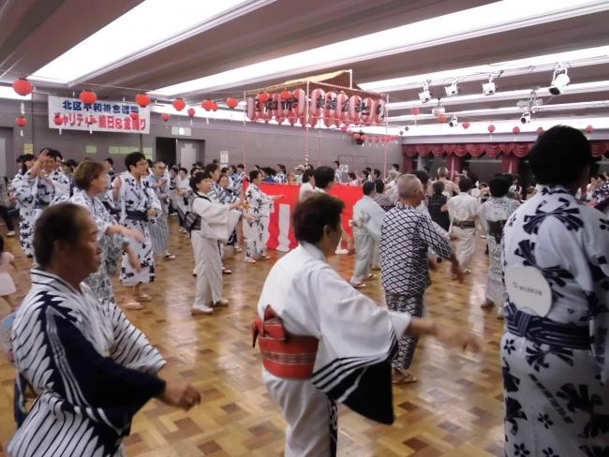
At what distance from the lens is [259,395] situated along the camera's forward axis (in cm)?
277

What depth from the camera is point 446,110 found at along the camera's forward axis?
1285cm

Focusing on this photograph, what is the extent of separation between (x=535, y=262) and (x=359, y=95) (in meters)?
6.78

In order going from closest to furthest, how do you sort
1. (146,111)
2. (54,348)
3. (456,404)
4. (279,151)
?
1. (54,348)
2. (456,404)
3. (146,111)
4. (279,151)

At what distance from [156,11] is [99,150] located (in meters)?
7.26

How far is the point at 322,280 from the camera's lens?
4.70ft

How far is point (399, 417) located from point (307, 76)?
282 inches

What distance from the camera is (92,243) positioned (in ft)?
3.91

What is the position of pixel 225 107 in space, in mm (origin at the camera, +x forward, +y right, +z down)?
(13672, -2338, -3583)

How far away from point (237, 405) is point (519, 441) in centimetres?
158

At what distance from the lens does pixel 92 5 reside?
5.04 m

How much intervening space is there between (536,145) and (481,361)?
227cm

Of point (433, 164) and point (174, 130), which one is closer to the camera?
point (174, 130)

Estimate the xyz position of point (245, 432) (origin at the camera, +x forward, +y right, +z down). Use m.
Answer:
(2.38, -0.30, 1.05)

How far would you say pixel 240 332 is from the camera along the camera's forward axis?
12.5 feet

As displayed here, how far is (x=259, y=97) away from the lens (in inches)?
308

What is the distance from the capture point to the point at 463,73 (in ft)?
27.4

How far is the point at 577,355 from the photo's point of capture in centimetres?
136

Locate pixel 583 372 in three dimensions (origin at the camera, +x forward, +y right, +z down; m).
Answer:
(1.36, 0.82, 0.42)

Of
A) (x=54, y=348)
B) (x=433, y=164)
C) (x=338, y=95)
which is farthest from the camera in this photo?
(x=433, y=164)

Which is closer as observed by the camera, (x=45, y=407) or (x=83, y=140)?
(x=45, y=407)

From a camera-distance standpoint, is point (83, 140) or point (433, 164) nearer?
point (83, 140)

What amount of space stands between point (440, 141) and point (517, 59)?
11.6 meters
